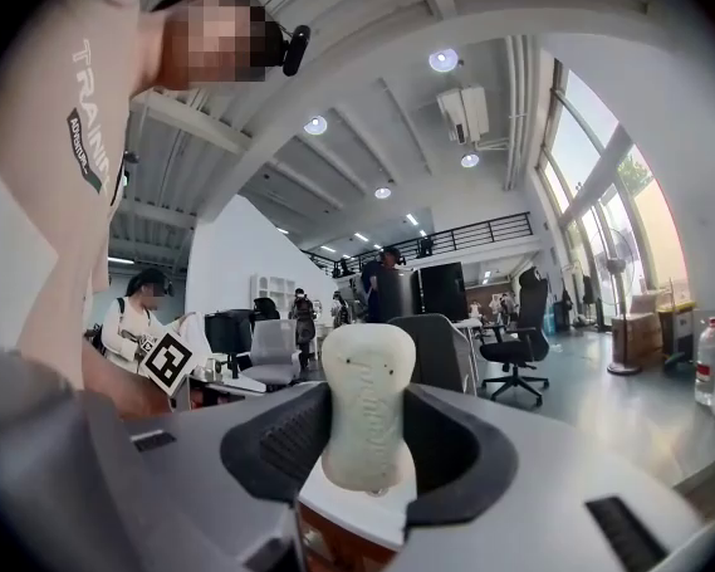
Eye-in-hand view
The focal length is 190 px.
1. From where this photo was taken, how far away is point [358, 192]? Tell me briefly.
Point [358, 192] is at a depth of 24 feet.
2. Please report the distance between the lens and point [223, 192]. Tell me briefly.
Measured from the camera, point [223, 192] is 6 feet away.
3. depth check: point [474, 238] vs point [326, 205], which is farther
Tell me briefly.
From the camera's viewpoint, the farther of point [474, 238] and point [326, 205] is point [326, 205].
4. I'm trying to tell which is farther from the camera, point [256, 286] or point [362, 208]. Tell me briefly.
When point [256, 286] and point [362, 208] are compared by camera distance, the farther is point [362, 208].
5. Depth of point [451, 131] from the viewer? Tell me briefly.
Measured from the camera, point [451, 131] is 12 feet away.
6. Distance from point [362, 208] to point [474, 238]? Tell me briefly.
The vector from point [474, 238] to point [362, 208] has a length of 15 feet.
